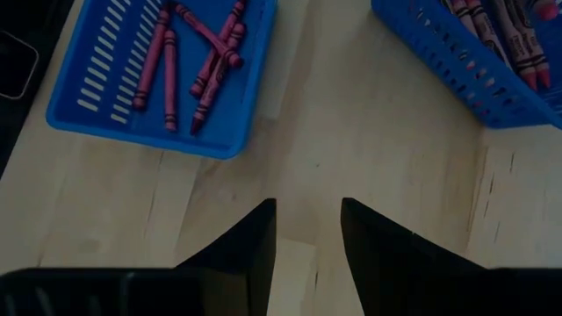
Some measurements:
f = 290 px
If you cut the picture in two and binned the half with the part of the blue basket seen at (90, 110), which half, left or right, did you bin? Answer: left
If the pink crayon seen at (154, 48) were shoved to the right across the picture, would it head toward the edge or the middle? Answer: the middle
